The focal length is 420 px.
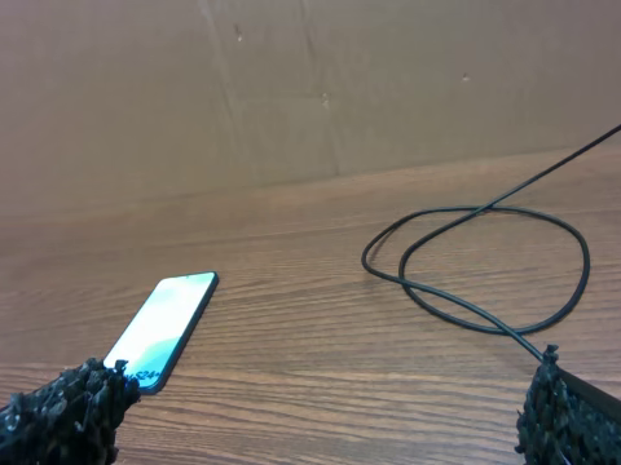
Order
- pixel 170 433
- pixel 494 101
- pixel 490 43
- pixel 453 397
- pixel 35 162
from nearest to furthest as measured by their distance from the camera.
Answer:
pixel 453 397, pixel 170 433, pixel 490 43, pixel 494 101, pixel 35 162

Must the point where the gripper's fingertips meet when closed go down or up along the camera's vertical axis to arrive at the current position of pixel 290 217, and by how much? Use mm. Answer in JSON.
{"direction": "up", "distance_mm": 55}

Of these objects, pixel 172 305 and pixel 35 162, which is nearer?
pixel 172 305

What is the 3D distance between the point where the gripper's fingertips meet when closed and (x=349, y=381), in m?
0.235

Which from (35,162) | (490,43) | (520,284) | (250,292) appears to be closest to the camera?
(520,284)

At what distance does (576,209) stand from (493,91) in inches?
7.92

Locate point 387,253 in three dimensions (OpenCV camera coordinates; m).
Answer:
(0.082, 0.022, 0.442)

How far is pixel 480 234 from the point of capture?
16.90 inches

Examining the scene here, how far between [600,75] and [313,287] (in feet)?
1.435

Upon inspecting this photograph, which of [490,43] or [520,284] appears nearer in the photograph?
[520,284]

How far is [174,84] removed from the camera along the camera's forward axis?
0.648 metres

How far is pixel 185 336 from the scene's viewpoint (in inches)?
15.86

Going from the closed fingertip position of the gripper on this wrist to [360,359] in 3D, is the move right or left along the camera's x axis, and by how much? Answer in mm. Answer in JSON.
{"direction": "right", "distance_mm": 36}

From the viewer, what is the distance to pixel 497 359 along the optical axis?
29.6 cm

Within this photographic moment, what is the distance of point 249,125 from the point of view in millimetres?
652

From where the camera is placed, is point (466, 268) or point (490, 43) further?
point (490, 43)

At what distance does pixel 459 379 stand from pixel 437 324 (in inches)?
2.21

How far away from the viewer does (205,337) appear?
1.316 feet

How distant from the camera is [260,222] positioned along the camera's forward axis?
0.582 metres

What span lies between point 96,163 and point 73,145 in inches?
1.93

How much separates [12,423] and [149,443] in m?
0.288

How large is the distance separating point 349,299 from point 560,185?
28.8 cm

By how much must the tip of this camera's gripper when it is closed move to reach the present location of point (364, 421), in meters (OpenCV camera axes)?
(0.033, 0.094, 0.188)

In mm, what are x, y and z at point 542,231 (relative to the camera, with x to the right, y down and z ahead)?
(232, -1, 408)

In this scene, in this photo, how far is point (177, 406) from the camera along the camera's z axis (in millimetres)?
338

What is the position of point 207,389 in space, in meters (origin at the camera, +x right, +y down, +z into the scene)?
(-0.083, 0.128, 0.344)

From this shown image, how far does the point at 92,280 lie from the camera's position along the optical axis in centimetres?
56.0
